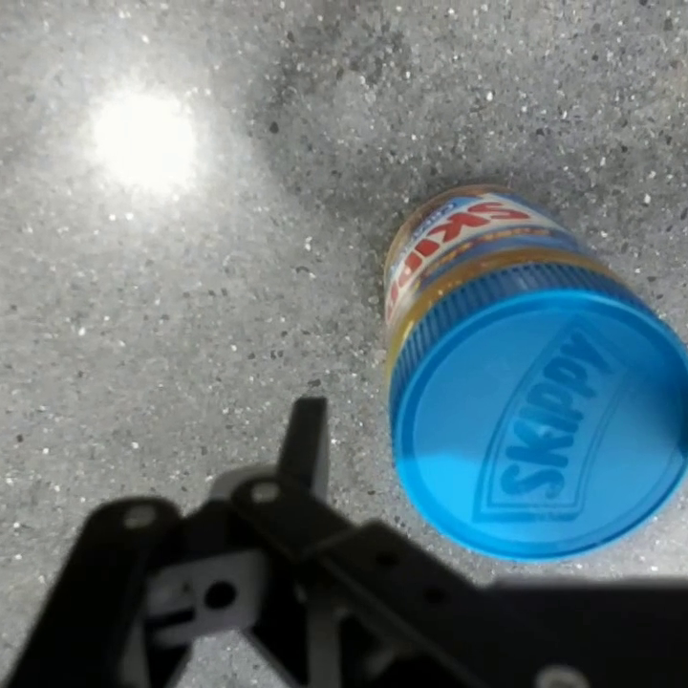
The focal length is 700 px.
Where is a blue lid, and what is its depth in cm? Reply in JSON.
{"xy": [548, 397], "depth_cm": 15.5}
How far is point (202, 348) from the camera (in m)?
0.290
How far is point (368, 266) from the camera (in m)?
0.278
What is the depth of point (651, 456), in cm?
16.1
